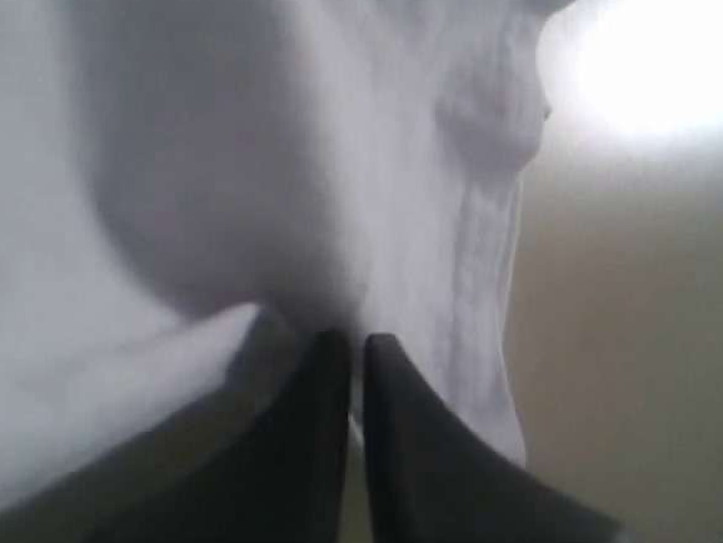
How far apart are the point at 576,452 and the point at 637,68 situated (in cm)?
14.6

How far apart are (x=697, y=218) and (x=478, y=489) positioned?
0.826 feet

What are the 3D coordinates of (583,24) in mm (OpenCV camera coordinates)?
(76, -85, 208)

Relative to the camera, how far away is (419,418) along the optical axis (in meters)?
0.093

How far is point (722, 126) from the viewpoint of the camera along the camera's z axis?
298mm

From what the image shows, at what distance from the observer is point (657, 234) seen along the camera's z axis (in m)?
0.249

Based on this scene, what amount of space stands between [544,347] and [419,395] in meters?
0.105

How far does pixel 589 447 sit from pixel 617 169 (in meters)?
0.100

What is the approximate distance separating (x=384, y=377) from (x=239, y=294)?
1.38 inches

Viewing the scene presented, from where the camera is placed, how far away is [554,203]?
0.198m

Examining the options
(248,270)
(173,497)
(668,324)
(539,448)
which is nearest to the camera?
(173,497)

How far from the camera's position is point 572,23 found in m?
0.203

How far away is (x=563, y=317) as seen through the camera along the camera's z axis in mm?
202

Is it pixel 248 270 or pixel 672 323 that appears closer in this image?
pixel 248 270

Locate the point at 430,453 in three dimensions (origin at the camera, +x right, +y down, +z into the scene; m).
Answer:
(0.009, 0.024, 0.082)

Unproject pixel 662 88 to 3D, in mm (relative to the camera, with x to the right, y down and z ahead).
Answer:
(124, -76, 251)

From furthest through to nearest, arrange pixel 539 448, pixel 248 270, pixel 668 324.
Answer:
pixel 668 324, pixel 539 448, pixel 248 270

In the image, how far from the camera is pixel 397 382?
4.17 inches

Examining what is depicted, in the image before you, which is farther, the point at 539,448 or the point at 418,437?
the point at 539,448

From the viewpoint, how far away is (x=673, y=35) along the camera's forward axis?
0.258 meters

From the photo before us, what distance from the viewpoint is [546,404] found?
195 mm

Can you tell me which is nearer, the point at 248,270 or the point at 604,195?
the point at 248,270

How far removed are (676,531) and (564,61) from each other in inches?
7.88
